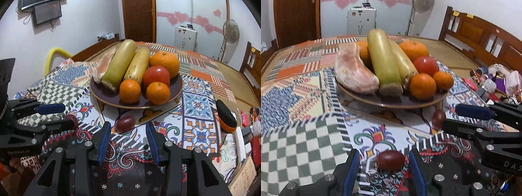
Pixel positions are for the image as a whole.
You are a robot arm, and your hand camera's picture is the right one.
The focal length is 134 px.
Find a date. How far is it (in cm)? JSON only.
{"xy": [390, 160], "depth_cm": 11.9}
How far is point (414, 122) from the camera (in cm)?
17.4
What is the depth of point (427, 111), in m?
0.19
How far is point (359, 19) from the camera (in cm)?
130.0
